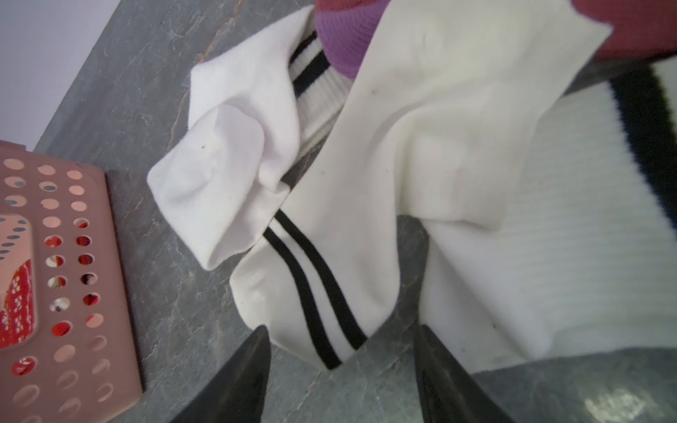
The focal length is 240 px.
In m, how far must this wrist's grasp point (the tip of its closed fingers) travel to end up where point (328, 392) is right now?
0.041

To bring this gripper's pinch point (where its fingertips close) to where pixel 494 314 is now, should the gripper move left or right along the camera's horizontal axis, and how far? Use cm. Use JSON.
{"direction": "right", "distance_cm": 4.9}

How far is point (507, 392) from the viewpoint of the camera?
3.44 inches

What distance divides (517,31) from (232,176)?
11.9 centimetres

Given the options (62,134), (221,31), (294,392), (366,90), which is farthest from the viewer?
(62,134)

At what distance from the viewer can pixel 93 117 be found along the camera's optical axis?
0.247 meters

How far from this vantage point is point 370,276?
0.310 feet

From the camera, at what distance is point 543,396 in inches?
3.27

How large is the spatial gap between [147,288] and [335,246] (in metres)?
0.167

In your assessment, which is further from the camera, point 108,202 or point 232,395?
point 108,202

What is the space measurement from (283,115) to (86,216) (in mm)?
198

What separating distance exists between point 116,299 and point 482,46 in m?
0.268

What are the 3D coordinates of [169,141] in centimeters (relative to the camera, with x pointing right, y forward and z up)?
(-13.5, 18.8, 4.8)

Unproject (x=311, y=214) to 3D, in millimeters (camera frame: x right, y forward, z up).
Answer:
(-15, 124, -4)

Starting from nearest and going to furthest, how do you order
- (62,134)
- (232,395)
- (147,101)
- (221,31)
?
(232,395) → (221,31) → (147,101) → (62,134)

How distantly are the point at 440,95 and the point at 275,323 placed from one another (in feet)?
0.355

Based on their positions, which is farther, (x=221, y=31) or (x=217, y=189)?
(x=221, y=31)

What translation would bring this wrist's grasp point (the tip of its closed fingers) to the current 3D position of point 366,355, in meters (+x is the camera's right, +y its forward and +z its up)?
(0.012, 0.014, -0.014)

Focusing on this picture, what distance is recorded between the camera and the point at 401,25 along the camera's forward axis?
90mm

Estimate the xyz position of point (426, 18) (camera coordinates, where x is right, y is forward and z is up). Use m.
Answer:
(0.031, 0.086, 0.063)

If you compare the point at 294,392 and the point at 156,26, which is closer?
the point at 294,392

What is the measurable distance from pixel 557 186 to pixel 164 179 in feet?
0.588

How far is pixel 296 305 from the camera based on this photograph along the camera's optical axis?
10.0 centimetres

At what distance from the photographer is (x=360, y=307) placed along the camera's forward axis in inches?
3.62

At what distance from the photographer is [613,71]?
77mm

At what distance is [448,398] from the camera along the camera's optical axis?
71 mm

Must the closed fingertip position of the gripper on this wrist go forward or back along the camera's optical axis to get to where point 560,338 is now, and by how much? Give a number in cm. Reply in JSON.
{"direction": "back", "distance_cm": 2.1}
